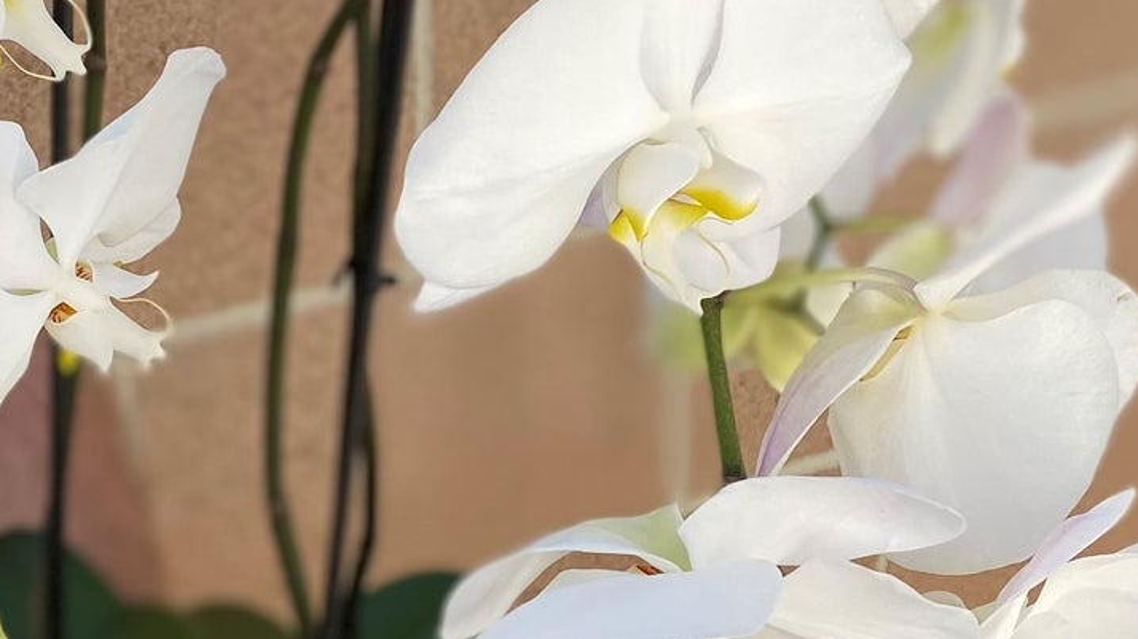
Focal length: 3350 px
How far away does the white orchid flower located at (727,606) sit from the point where this was shot? Answer in millimetres. A rough figure will do.
About 543 millimeters.
Work out how far the orchid flower stem located at (341,540) is from the white orchid flower located at (727,606). Answer in millimetres. A rough figure will do.
I get 223 millimeters.
If I'm looking through this camera, how far away is the orchid flower stem located at (341,540)? Answer in millimetres. A rough figure will do.
758 millimeters from the camera.
